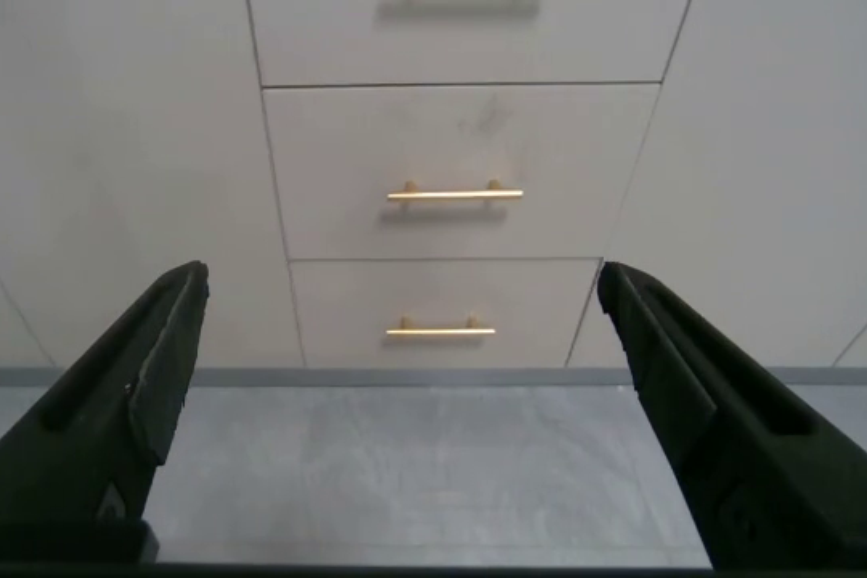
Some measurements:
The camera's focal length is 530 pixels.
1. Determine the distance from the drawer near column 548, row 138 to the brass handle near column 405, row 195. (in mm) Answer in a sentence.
Taking depth into account, the drawer near column 548, row 138 and the brass handle near column 405, row 195 are 173 millimetres apart.
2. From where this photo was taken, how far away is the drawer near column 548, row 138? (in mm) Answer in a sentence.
The drawer near column 548, row 138 sits 588 millimetres from the camera.
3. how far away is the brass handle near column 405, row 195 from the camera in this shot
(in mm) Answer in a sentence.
The distance between the lens and the brass handle near column 405, row 195 is 629 millimetres.
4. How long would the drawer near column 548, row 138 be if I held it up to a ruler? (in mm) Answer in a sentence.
The longest visible dimension of the drawer near column 548, row 138 is 417 millimetres.
